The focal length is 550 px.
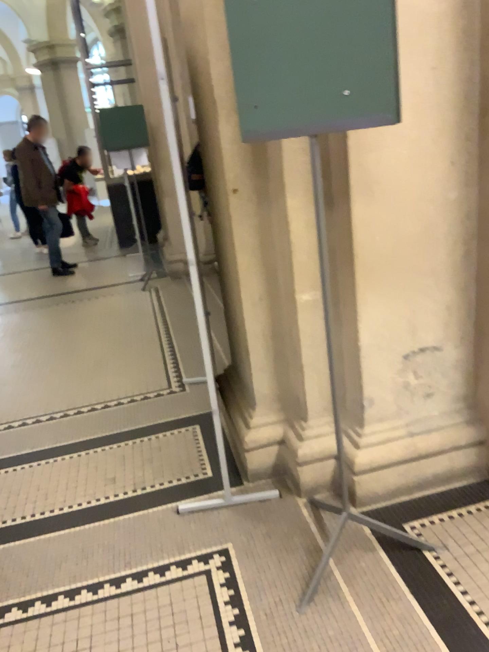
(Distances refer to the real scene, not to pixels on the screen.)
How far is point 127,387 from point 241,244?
172 cm

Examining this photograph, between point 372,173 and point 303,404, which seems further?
point 303,404

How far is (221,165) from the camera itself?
6.93 ft

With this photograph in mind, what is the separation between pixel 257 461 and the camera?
2439 millimetres

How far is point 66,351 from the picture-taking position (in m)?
4.32

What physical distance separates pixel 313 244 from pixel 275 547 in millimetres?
1123

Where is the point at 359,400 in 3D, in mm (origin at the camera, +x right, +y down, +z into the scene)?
(441, 294, 2127)

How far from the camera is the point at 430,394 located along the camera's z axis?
2.18 metres

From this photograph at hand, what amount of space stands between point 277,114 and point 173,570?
62.1 inches

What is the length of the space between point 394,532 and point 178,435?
4.21 ft

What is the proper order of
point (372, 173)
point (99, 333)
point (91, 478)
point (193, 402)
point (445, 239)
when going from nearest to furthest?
point (372, 173) < point (445, 239) < point (91, 478) < point (193, 402) < point (99, 333)

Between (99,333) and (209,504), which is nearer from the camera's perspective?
(209,504)

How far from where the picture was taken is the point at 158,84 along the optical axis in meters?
1.79

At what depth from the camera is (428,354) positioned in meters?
2.12

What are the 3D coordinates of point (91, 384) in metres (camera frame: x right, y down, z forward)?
(-1.03, 0.40, 3.66)

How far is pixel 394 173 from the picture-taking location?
1875mm

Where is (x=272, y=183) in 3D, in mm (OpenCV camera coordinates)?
(102, -528, 2057)

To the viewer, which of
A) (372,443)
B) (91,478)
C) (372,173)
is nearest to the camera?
(372,173)

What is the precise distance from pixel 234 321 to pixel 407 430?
845 millimetres

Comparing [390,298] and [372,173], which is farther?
[390,298]

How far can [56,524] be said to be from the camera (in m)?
2.30

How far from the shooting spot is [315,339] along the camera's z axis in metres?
2.13

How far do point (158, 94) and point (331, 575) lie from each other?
1.71m
